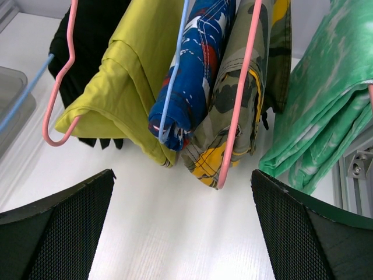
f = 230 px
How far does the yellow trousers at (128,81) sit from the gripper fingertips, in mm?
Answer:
About 158mm
